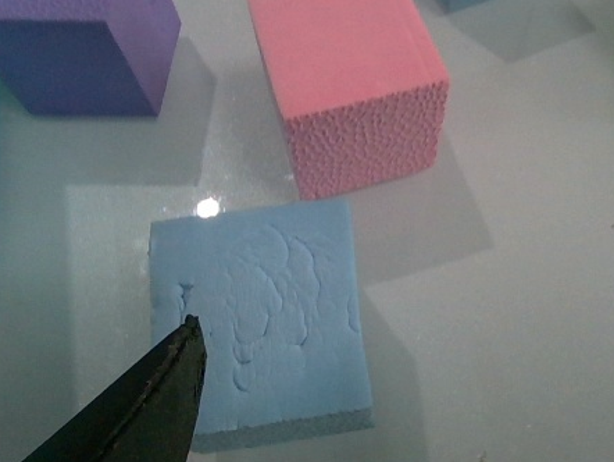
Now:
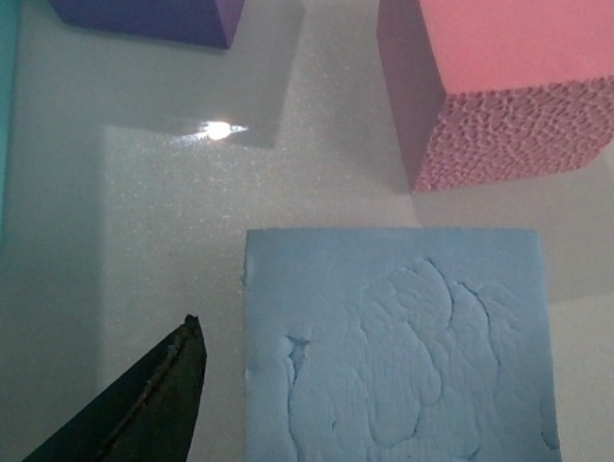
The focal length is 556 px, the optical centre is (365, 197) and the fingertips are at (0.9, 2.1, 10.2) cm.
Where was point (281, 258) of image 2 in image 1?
[174, 236]
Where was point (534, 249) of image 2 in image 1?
[343, 210]
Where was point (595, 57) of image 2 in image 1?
[387, 80]
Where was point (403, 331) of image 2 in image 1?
[256, 272]
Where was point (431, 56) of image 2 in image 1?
[274, 96]
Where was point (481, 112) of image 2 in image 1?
[316, 129]
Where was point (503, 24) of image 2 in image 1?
[323, 67]
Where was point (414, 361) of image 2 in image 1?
[263, 289]
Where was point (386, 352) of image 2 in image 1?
[245, 286]
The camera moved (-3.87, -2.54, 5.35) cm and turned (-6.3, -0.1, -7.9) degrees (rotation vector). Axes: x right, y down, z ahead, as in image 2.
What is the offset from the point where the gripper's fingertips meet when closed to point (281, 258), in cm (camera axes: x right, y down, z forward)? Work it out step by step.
Same point in image 1: (174, 236)
Lens distortion: small
Without the rotation = (174, 236) rotated by (6.3, 0.1, 7.9) degrees = (176, 148)
Parallax in y = 148 - 258 = -110 px
Pixels from centre = 148 - 197 = -49 px
Depth = (focal length * move down - pixels from centre * move ahead) / parallax = (556 * (-2.54) - (-49) * 5.35) / (-110) = (-1412.24 - (-262.15)) / (-110) = -1150.09 / (-110) = 10.5 cm
Right of the camera = (x - centre x) * depth / focal length = (281 - 365) * 10.5 / 556 = -1.6 cm
Down from the camera = (y - centre y) * depth / focal length = (258 - 197) * 10.5 / 556 = 1.2 cm
Offset = (right, down, depth) - fingertips = (-1.6, 1.2, 10.5) - (0.9, 2.1, 10.2) = (-2.5, -0.9, 0.3) cm
Between the fingers? maybe
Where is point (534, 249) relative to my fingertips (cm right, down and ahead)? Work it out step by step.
Same point in image 1: (343, 210)
Lens distortion: small
Without the rotation = (343, 210) rotated by (6.3, 0.1, 7.9) degrees = (347, 146)
Parallax in x = 347 - 534 = -187 px
Pixels from centre = 347 - 365 = -18 px
Depth = (focal length * move right - pixels from centre * move ahead) / parallax = (556 * (-3.87) - (-18) * 5.35) / (-187) = (-2151.72 - (-96.3)) / (-187) = -2055.42 / (-187) = 11.0 cm
Right of the camera = (x - centre x) * depth / focal length = (534 - 365) * 11.0 / 556 = 3.3 cm
Down from the camera = (y - centre y) * depth / focal length = (249 - 197) * 11.0 / 556 = 1.0 cm
Offset = (right, down, depth) - fingertips = (3.3, 1.0, 11.0) - (0.9, 2.1, 10.2) = (2.4, -1.1, 0.8) cm
Between the fingers? maybe
